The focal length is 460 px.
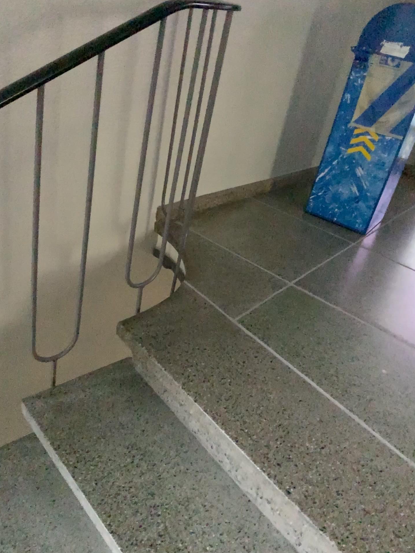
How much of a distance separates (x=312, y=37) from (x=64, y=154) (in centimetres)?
172

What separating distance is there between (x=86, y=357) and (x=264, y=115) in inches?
61.3

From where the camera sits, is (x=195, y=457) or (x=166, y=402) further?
(x=166, y=402)

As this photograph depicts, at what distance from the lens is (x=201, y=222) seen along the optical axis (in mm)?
2265

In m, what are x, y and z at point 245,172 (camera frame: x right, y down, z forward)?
(0.21, -0.58, 2.58)

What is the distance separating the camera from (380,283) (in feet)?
6.68

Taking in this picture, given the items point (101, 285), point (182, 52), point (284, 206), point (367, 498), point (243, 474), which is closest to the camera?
point (367, 498)

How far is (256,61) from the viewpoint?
7.29 feet

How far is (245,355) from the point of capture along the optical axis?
145 cm

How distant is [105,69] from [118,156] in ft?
1.08

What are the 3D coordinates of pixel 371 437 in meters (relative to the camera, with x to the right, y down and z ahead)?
(0.44, 0.43, 1.24)

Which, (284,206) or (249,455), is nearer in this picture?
(249,455)

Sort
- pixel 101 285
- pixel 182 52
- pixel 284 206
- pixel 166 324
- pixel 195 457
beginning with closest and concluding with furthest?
pixel 195 457 < pixel 166 324 < pixel 182 52 < pixel 101 285 < pixel 284 206

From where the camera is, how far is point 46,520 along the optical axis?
122cm

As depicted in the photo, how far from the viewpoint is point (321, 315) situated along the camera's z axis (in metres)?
1.74

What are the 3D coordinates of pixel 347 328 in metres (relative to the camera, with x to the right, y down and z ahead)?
(0.51, 0.19, 1.70)

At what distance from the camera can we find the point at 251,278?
1870mm

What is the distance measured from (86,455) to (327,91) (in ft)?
8.58

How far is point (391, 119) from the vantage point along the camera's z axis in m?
2.24

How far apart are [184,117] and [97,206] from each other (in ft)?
2.15

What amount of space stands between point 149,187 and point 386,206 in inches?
62.1

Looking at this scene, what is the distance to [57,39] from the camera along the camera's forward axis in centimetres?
138
